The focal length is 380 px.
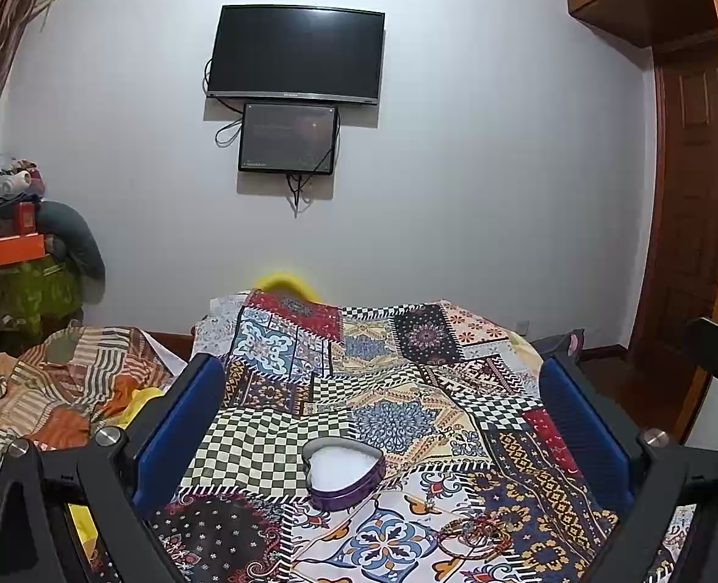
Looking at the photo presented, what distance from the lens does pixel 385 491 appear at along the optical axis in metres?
0.38

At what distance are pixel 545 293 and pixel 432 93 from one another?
1181mm

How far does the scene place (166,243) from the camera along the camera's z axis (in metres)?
1.53

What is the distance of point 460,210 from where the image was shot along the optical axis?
5.422ft

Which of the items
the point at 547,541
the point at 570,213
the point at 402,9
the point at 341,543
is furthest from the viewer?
the point at 570,213

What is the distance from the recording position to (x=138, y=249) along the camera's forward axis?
1.51 metres

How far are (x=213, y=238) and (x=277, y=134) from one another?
53.4 cm

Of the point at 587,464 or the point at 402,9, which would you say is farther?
the point at 402,9

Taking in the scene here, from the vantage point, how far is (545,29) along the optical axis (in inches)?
56.34

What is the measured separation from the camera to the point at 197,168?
4.791 ft

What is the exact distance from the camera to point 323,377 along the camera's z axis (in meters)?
0.74

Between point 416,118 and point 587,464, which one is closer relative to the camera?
point 587,464

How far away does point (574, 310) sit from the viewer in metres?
1.90

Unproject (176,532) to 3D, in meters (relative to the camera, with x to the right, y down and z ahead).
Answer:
(-0.197, 0.263, 0.306)

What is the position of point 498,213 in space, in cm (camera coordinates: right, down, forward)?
(66.9, -36.5, 168.0)

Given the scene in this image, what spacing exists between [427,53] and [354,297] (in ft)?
3.88

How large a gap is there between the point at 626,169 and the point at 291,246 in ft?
6.30

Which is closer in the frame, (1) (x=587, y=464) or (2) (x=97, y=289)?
(1) (x=587, y=464)

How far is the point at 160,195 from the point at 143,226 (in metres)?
0.17

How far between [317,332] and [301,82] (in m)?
1.05

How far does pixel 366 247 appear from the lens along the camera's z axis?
165.0 cm

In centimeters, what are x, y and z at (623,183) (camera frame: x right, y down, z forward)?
(154.3, -59.1, 172.1)

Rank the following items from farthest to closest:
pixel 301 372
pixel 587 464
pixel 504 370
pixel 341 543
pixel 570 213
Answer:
pixel 570 213, pixel 504 370, pixel 301 372, pixel 341 543, pixel 587 464
